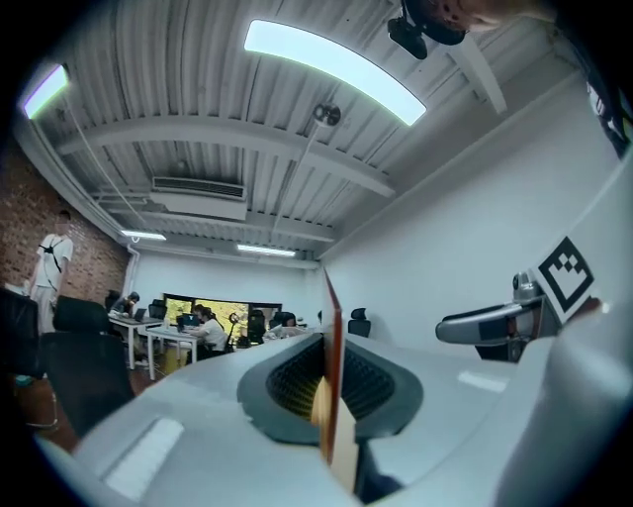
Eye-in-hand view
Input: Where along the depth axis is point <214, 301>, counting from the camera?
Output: Seen from the camera, point <214, 301> lies at a depth of 3.35 metres.
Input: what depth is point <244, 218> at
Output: Point <244, 218> is at a depth of 2.23 metres.
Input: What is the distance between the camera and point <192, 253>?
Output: The z-distance from the camera to point <192, 253> is 2.88 metres.
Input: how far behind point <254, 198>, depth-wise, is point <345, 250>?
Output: Relative to point <254, 198>, point <345, 250> is further back by 0.72 metres.
